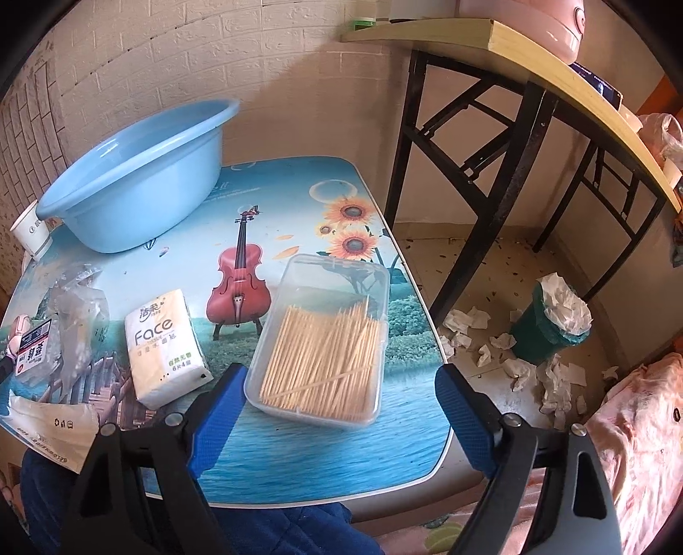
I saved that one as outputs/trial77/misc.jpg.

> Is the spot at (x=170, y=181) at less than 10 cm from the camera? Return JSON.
{"result": false}
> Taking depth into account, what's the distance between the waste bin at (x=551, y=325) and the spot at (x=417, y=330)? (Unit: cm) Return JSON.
{"result_cm": 66.9}
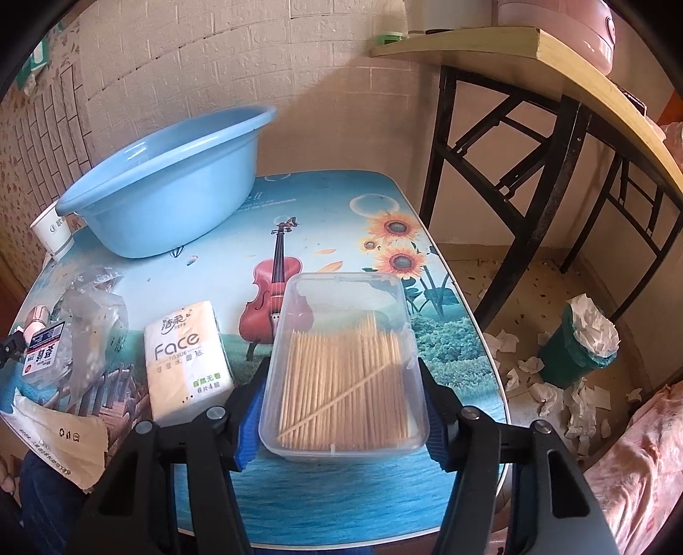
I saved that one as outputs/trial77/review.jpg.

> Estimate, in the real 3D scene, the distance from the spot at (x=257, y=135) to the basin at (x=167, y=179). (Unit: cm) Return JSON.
{"result_cm": 9.8}
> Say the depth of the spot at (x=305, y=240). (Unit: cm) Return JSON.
{"result_cm": 20.9}
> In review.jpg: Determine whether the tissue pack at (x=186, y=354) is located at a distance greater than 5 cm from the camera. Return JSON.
{"result": true}
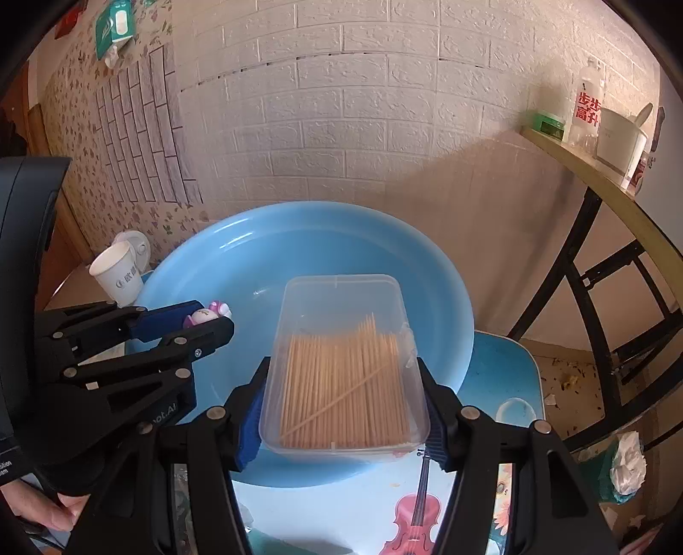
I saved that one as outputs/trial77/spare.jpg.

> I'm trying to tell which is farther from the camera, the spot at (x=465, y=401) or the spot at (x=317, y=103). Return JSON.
{"result": "spot at (x=317, y=103)"}
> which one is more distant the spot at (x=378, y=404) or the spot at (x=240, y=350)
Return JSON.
{"result": "spot at (x=240, y=350)"}
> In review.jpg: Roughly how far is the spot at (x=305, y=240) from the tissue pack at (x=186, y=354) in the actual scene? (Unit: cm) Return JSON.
{"result_cm": 13.1}
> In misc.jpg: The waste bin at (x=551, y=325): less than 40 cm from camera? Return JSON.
{"result": false}
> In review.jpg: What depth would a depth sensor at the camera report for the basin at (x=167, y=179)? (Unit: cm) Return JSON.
{"result_cm": 14.1}
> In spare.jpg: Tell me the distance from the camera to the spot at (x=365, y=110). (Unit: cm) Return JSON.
{"result_cm": 45.8}
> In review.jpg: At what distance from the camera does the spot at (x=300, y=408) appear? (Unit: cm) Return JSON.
{"result_cm": 9.3}
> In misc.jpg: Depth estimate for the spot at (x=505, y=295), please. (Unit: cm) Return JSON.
{"result_cm": 89.1}
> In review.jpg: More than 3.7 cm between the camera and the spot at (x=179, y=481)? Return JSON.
{"result": true}
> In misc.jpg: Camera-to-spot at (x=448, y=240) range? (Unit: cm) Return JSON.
{"result_cm": 105.6}
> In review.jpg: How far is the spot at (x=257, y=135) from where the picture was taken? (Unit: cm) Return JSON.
{"result_cm": 19.9}
